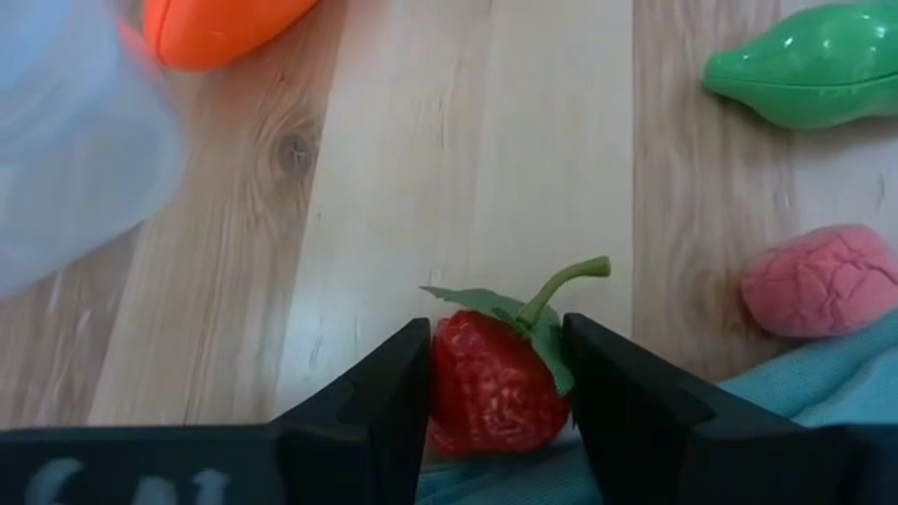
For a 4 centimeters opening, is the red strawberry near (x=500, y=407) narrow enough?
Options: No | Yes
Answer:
Yes
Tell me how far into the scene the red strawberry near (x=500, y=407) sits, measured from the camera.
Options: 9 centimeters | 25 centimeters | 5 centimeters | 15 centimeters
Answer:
9 centimeters
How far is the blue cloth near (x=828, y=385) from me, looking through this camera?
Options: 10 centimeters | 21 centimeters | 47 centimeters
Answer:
10 centimeters
